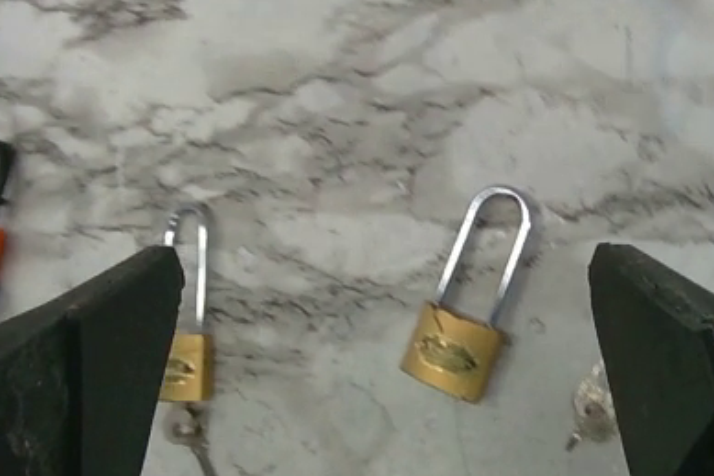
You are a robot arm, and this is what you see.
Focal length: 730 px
(1) Is the pointing axis of your fingers within 50 mm of the brass padlock near [454, 350]?
Solution: nope
(2) Are your fingers closer to the small key near [184, 421] or the shackle near [485, 193]?
Solution: The shackle is nearest.
(3) how far in front of the tool tip is the brass padlock near [454, 350], along the approach
In millimetres, please.
Solution: 28 mm along the approach axis.
